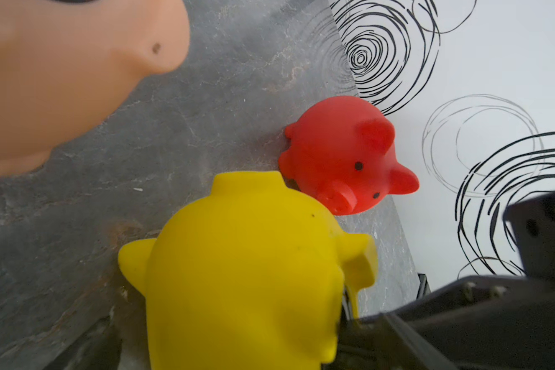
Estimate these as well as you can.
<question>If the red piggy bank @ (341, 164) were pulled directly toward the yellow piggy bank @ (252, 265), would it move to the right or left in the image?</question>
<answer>left</answer>
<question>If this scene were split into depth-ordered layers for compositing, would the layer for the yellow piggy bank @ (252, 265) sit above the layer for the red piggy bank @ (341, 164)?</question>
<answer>yes</answer>
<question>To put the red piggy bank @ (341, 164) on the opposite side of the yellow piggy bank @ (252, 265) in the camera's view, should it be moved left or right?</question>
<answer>left</answer>
